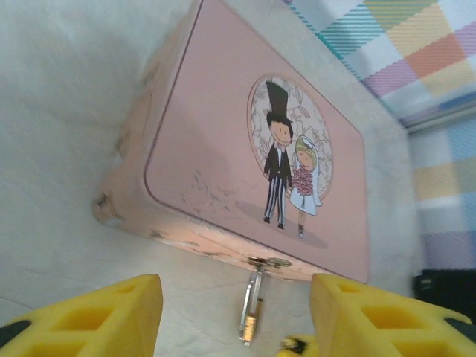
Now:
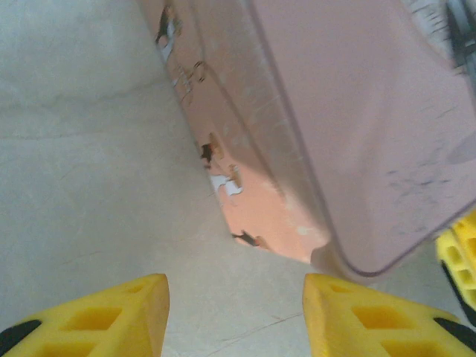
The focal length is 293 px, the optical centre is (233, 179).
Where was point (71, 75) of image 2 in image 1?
[125, 114]
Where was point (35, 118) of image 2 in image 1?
[103, 132]
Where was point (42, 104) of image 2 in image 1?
[108, 125]
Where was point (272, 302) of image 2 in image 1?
[215, 272]
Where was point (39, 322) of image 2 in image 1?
on the gripper
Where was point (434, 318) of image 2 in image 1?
on the gripper
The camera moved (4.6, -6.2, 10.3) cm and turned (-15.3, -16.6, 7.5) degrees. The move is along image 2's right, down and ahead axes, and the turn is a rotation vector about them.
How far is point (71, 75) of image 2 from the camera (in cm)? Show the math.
Same point in image 1: (125, 114)
Lens distortion: small
Without the rotation = (125, 114) rotated by (15.3, 16.6, -7.5) degrees = (196, 42)
Disparity in x = 196 − 71 = 125 px
Pixels from centre = 196 − 233 = -37 px
Depth = (focal length × move right − pixels from centre × move ahead) / disparity = (293 × 4.6 − (-37) × 10.3) / 125 = (1347.8 − (-381.1)) / 125 = 1728.9 / 125 = 13.8 cm
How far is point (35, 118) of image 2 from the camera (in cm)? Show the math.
Same point in image 1: (103, 132)
Lens distortion: small
Without the rotation = (103, 132) rotated by (15.3, 16.6, -7.5) degrees = (180, 66)
Disparity in x = 180 − 35 = 145 px
Pixels from centre = 180 − 233 = -53 px
Depth = (focal length × move right − pixels from centre × move ahead) / disparity = (293 × 4.6 − (-53) × 10.3) / 145 = (1347.8 − (-545.9)) / 145 = 1893.7 / 145 = 13.1 cm
